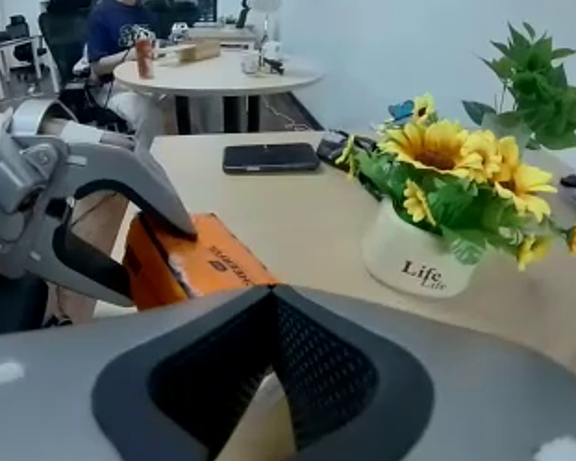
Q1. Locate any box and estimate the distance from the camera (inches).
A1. (204, 260), 7.4 inches

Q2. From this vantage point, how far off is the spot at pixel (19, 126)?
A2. The camera is 4.6 inches from the spot at pixel (19, 126).

